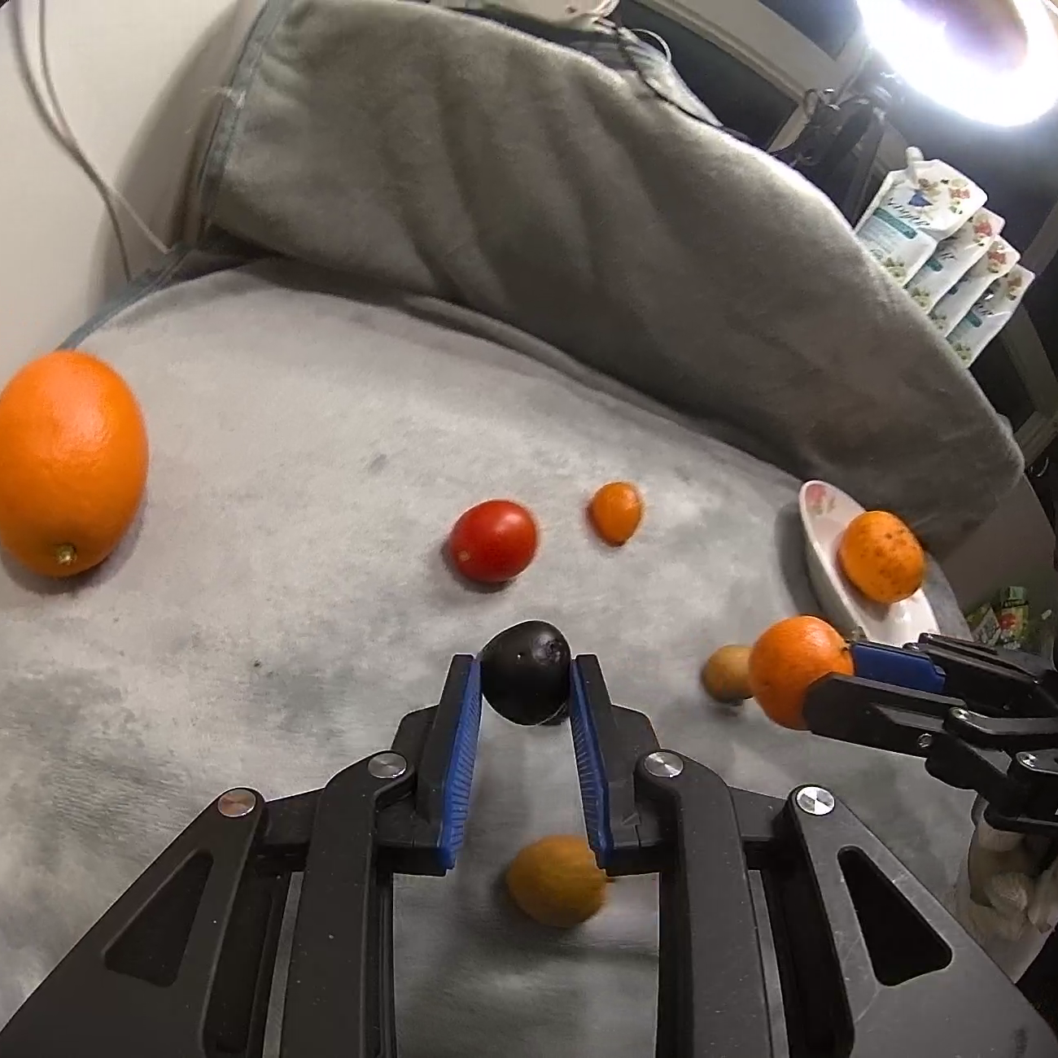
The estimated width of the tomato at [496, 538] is 3.2 cm.
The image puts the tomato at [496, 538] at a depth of 17.3 cm.
